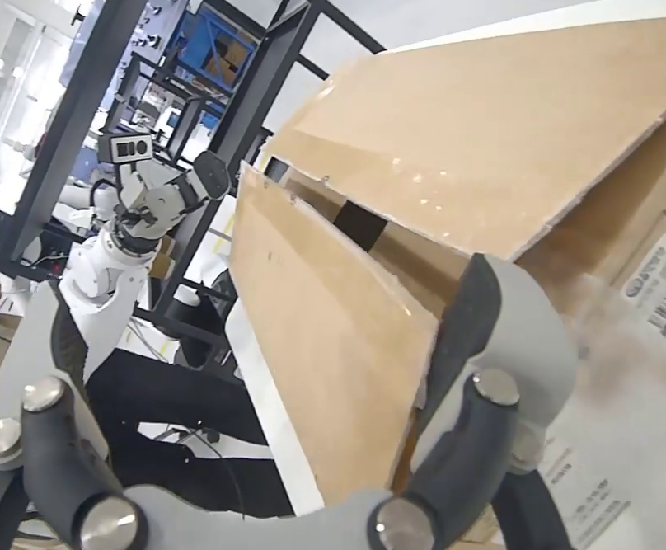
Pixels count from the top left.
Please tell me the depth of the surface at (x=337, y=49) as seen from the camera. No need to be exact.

Seen from the camera, the surface at (x=337, y=49) lies at a depth of 2274 mm.

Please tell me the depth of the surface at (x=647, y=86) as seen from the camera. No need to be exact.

Seen from the camera, the surface at (x=647, y=86) lies at a depth of 134 mm.

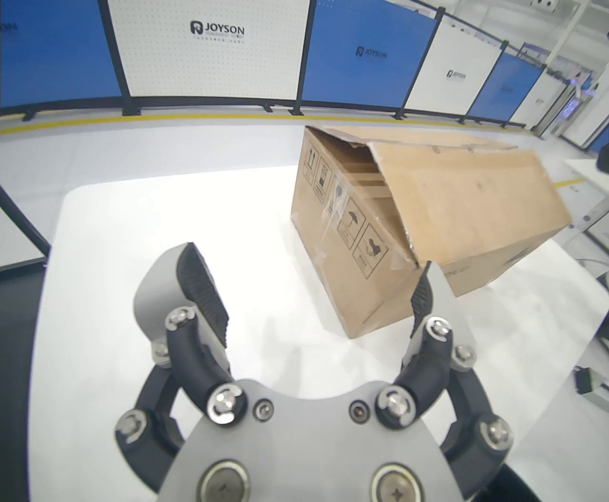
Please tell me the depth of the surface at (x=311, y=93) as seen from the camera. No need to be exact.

Seen from the camera, the surface at (x=311, y=93) lies at a depth of 2309 mm.

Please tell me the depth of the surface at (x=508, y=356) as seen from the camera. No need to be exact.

Seen from the camera, the surface at (x=508, y=356) lies at a depth of 320 mm.

